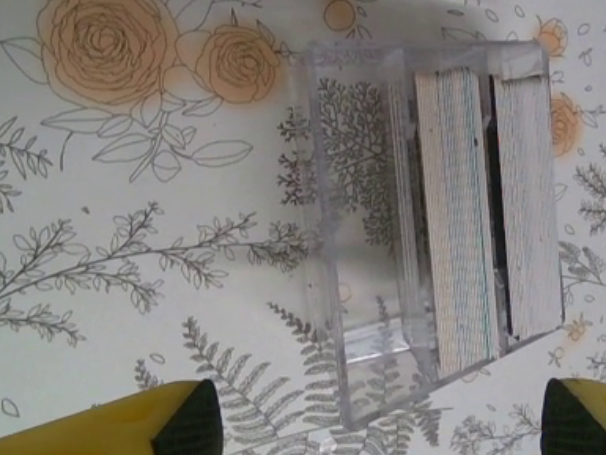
How long is the credit cards at 468,216 at its longest point (centimetres)?
Answer: about 8.3 cm
Quick one: depth of the credit cards at 468,216 (centimetres)?
Answer: about 17.3 cm
